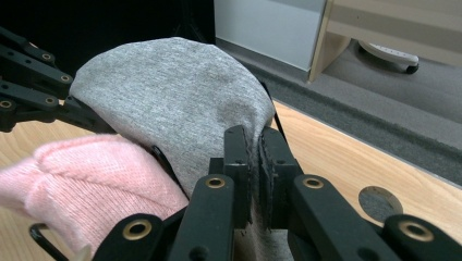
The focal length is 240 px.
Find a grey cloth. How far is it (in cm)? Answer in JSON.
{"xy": [170, 90], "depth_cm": 13.7}
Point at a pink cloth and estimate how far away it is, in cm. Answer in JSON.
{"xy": [90, 181], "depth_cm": 10.6}
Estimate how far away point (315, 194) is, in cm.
6.4
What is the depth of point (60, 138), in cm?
38.3
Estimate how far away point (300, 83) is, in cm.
144.6
